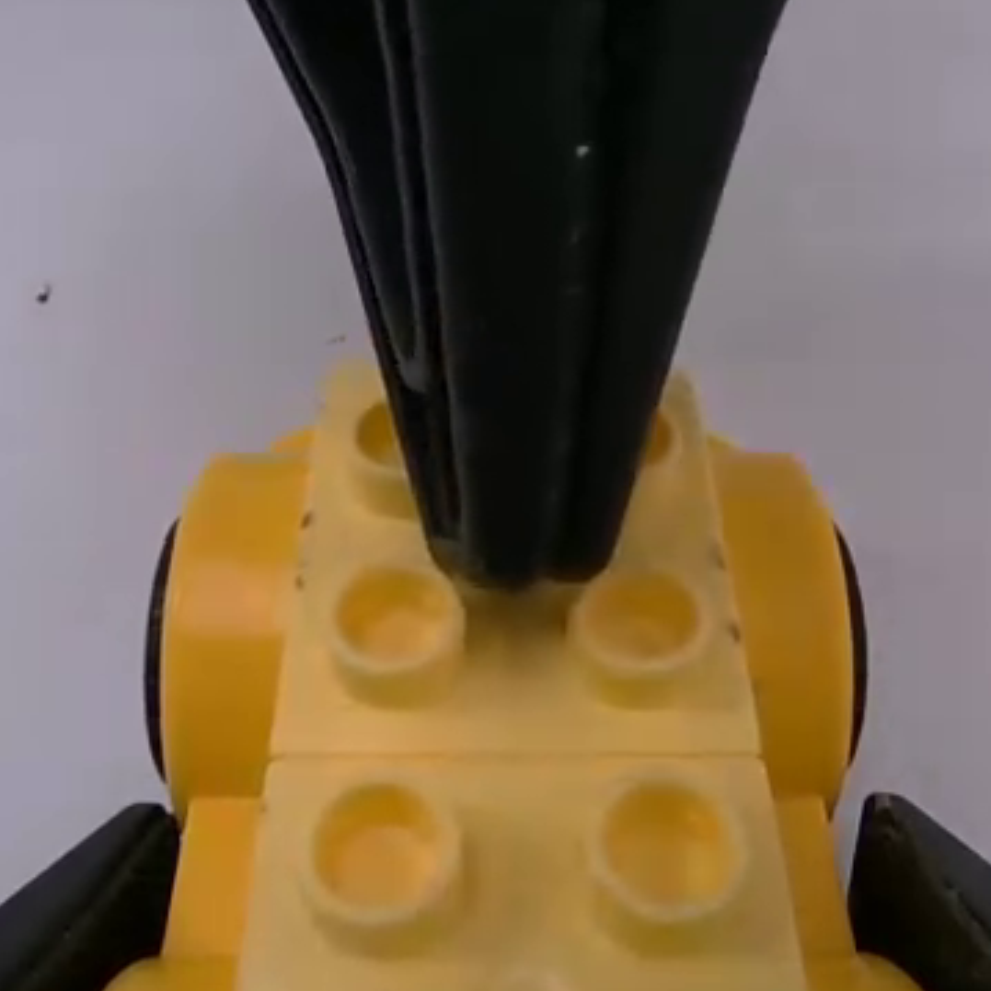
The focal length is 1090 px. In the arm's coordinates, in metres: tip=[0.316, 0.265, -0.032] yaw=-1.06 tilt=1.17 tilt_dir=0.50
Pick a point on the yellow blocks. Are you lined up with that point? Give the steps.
Yellow blocks: at (514, 672)
Where the gripper would land, going straight down: (513, 862)
Offset right in the picture ≈ -0.001 m
Offset up in the picture ≈ 0.000 m
Picture right, in the arm's axes = (cos(yaw), sin(yaw)) = (cos(-1.06), sin(-1.06)) = (0.489, -0.872)
Picture up, in the arm's axes = (-sin(yaw), cos(yaw)) = (0.872, 0.489)
Move = offset right * picture right + offset up * picture up = -0.001 * (0.489, -0.872) + 0.000 * (0.872, 0.489) = (0.000, 0.001) m
Target = tip + move = (0.316, 0.265) + (0.000, 0.001) = (0.316, 0.266) m
Distance to move = sqrt(0.000^2 + 0.001^2) = 0.001 m
Lined up (within 0.02 m)? 0.001 < 0.02, so yes
